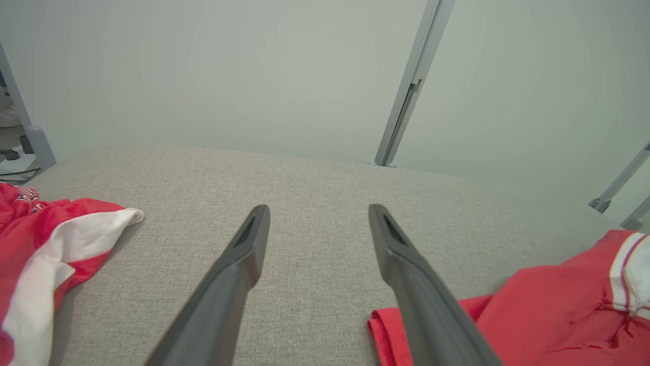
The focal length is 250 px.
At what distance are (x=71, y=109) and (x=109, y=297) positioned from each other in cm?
68.7

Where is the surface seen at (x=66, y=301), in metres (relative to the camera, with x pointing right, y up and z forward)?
(-0.190, -0.079, 0.172)

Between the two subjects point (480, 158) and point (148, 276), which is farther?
point (480, 158)

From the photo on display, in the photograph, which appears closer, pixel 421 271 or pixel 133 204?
pixel 421 271

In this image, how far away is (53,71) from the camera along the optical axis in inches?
21.13

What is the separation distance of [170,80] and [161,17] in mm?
131

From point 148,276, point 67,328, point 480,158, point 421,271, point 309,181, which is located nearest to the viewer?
point 421,271

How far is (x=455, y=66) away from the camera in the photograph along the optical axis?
2.143 feet

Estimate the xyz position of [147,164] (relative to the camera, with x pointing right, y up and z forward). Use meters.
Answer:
(-0.248, 0.042, 0.342)

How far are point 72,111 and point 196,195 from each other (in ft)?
1.98

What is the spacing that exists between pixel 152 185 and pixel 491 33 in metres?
0.82

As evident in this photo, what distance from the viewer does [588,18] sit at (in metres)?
0.60

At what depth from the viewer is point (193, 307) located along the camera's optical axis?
63 mm

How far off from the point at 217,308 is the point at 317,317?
0.497 ft

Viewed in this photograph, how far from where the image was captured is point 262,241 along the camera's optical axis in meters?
0.09

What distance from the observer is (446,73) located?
663 mm

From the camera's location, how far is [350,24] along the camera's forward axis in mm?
566

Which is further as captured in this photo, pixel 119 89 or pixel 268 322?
pixel 119 89

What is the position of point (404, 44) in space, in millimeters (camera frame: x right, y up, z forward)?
(200, 372, 606)

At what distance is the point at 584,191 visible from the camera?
951 millimetres

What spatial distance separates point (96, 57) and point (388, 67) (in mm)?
692

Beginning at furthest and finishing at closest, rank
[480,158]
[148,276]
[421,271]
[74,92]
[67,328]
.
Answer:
[480,158]
[74,92]
[148,276]
[67,328]
[421,271]

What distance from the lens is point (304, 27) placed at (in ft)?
1.83
